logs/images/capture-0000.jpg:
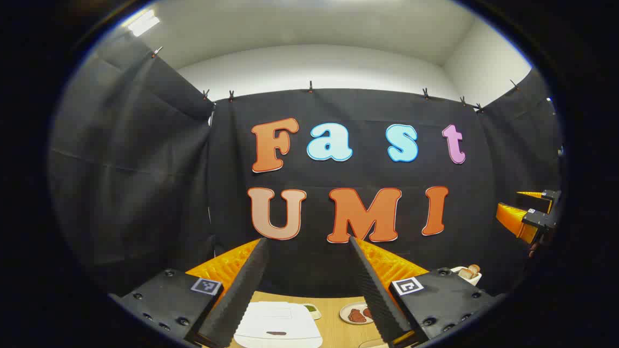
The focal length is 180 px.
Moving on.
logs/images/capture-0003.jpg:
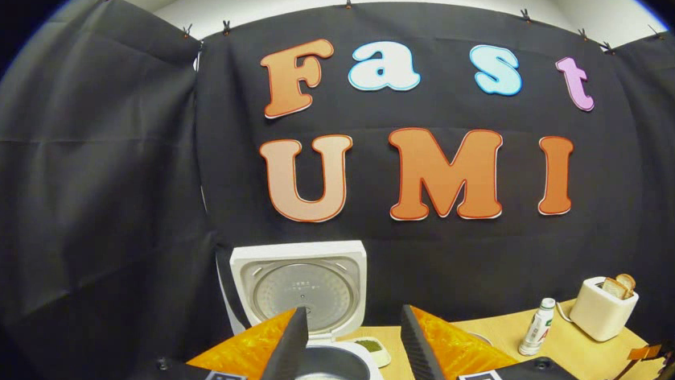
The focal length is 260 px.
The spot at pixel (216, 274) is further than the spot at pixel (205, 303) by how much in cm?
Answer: 12.8 centimeters
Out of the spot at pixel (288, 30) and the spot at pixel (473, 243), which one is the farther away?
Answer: the spot at pixel (288, 30)
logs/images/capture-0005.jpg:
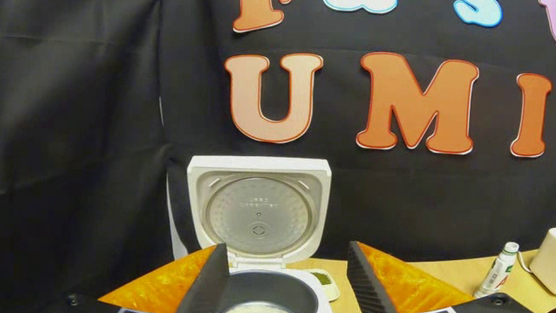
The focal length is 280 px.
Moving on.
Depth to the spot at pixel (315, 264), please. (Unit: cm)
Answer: 75.6 centimeters
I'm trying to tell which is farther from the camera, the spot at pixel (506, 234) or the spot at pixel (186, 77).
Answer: the spot at pixel (186, 77)
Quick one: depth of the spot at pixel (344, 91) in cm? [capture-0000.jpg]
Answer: 92.8 centimeters
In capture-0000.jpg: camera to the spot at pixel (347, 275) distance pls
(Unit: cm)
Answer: 72.1 centimeters
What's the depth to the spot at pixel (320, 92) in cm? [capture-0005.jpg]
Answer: 77.2 centimeters
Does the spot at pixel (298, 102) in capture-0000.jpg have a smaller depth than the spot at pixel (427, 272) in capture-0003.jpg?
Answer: no
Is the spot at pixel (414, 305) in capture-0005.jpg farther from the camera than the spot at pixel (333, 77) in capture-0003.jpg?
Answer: no
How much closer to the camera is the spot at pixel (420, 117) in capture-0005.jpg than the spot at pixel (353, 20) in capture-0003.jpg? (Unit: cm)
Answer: 11.6 centimeters
